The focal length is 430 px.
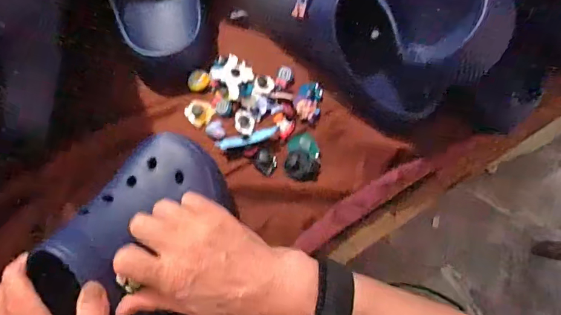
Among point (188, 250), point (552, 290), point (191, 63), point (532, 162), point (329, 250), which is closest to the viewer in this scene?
point (188, 250)

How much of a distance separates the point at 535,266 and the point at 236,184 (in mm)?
860

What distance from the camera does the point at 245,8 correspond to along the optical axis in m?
0.488

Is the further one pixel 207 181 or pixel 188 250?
pixel 207 181

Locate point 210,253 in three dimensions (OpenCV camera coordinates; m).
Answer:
(-0.052, 0.071, 0.314)

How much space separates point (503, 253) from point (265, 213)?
767 mm

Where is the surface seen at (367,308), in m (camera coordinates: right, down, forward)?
(0.063, 0.110, 0.310)

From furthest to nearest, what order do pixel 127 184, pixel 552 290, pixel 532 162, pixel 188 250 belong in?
pixel 532 162, pixel 552 290, pixel 127 184, pixel 188 250

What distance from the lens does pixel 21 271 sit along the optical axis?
0.310 meters

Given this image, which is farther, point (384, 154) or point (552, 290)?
point (552, 290)

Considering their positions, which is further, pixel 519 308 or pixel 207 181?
pixel 519 308

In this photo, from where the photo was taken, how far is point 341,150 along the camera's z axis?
17.66 inches

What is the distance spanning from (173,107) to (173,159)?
88 mm

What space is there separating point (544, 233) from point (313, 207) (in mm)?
802

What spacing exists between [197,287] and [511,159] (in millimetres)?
1010

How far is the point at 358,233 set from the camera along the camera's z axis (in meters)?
0.421

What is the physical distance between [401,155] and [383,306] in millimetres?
175

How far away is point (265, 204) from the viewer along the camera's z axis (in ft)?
1.386

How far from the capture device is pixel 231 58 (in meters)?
0.475

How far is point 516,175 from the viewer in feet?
3.517

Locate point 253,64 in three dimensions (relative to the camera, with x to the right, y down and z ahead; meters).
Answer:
(-0.030, -0.104, 0.481)

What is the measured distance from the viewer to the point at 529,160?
1.058m

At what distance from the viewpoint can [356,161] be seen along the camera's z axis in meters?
0.441
